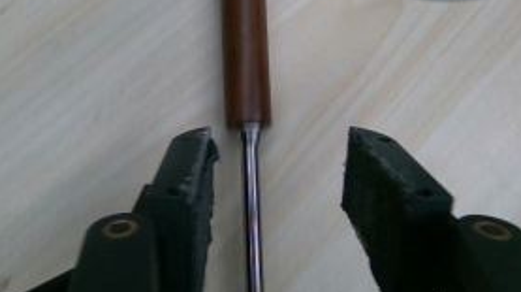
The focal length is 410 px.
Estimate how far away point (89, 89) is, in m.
0.16
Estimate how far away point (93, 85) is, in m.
0.16
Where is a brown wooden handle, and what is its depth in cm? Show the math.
Position in the image: (245, 51)
Opposite edges: (223, 18), (266, 16)
Apparent size = √((266 − 223)² + (18 − 16)²) = 43 px
Physical size ≈ 1.7 cm
Depth = focal length × physical size ÷ apparent size = 410 × 1.7 ÷ 43 = 16.2 cm
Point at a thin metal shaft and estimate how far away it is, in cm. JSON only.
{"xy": [251, 129], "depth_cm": 15.2}
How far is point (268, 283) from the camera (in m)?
0.15
